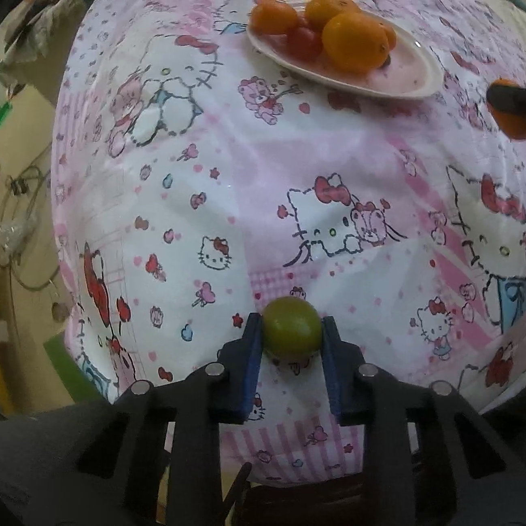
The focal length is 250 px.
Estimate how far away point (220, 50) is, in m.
0.150
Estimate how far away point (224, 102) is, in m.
0.145
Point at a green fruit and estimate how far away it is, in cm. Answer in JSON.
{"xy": [291, 327], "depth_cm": 10.8}
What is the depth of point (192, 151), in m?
0.133
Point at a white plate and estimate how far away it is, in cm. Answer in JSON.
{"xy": [413, 75], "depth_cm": 18.1}
